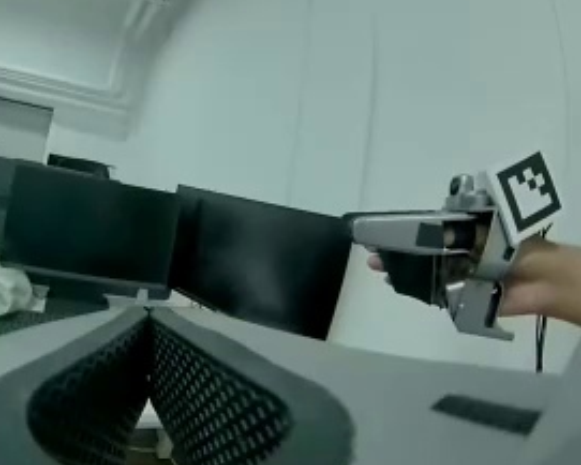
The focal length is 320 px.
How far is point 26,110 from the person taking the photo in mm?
2752

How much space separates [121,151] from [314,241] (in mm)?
3390

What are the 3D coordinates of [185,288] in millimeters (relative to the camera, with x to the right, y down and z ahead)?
(-341, 200, 1088)

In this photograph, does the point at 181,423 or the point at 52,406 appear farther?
the point at 181,423

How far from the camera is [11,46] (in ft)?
6.963

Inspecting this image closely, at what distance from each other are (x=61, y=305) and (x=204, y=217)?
0.558 meters

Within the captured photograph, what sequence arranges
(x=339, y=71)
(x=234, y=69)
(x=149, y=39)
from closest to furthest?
(x=339, y=71)
(x=234, y=69)
(x=149, y=39)

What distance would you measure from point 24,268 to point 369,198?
3.289 feet

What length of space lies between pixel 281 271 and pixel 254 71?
3.252 feet

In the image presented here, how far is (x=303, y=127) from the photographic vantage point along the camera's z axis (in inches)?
45.15

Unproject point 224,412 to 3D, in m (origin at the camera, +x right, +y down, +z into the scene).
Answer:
(-0.014, 0.049, 0.086)

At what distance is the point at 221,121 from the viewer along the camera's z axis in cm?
163.1

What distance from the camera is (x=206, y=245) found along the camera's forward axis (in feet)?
3.498

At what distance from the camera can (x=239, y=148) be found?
1470 millimetres

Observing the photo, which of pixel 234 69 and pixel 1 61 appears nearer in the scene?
pixel 234 69

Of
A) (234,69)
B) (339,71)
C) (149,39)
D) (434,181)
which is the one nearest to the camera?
(434,181)

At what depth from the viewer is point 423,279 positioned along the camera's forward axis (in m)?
0.337

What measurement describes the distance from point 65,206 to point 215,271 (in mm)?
514

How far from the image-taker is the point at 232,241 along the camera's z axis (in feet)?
3.344

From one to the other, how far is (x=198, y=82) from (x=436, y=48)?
1632 millimetres

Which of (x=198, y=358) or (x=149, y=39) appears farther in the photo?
(x=149, y=39)

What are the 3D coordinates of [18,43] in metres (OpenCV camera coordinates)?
(-2.739, -1.953, 2.159)

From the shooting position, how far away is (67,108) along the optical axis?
295.0cm
